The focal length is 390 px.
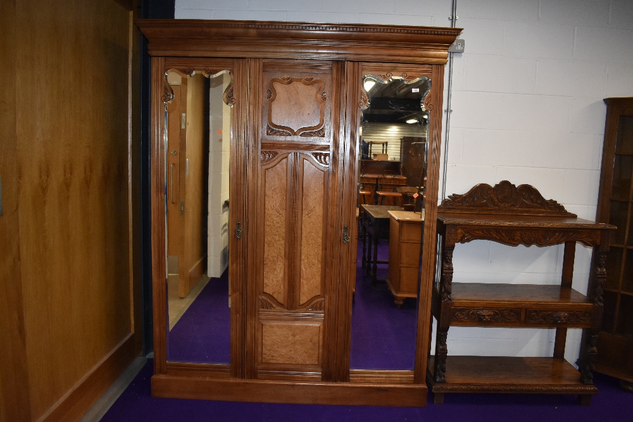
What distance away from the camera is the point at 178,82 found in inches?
81.3

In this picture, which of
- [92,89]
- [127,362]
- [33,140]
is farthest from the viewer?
[127,362]

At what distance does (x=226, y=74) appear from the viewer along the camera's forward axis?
2.05 m

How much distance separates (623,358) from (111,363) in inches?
126

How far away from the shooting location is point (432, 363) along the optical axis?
8.05ft

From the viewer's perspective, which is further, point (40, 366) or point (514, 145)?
point (514, 145)

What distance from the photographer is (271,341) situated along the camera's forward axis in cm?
220

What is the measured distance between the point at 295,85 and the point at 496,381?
207 centimetres

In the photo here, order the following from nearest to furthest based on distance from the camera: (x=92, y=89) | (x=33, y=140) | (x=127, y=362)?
(x=33, y=140)
(x=92, y=89)
(x=127, y=362)

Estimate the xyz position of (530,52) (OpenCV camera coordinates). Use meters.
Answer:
(1.36, -1.01, 2.47)

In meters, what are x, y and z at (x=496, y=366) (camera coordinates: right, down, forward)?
(1.15, 0.99, 2.48)

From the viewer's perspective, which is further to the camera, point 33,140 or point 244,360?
point 244,360

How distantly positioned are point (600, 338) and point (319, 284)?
6.40 feet

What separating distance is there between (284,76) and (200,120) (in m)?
0.50

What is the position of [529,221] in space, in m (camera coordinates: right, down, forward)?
(1.24, 0.06, 2.26)

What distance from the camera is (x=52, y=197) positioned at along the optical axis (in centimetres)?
177

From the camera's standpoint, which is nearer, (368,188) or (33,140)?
(33,140)

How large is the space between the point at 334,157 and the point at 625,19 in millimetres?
2136

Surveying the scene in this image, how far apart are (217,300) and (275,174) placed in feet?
2.56

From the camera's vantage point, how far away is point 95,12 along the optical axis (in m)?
2.02

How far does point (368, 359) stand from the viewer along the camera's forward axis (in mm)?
2250

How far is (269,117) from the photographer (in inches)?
80.7

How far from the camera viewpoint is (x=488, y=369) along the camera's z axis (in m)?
2.43
